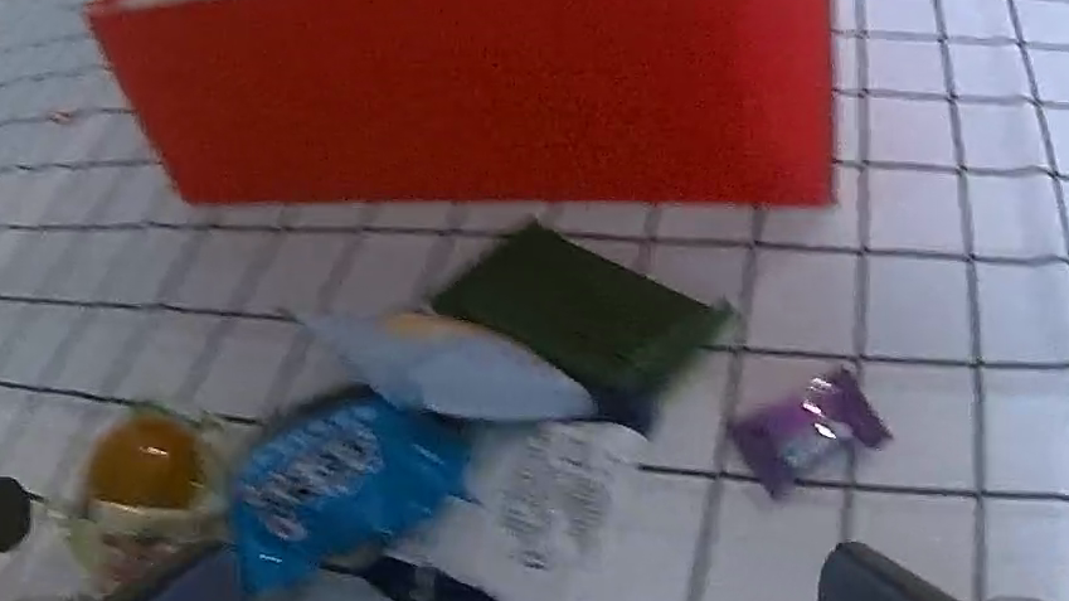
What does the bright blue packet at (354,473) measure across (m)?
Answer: 0.041 m
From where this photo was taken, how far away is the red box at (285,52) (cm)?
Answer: 31.8 cm
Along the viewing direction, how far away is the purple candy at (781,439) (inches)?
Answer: 10.5 in
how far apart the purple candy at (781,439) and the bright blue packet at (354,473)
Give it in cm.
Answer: 12.2 cm
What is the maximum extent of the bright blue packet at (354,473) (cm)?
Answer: 6.7 cm
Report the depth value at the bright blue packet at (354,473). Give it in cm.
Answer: 24.1 cm
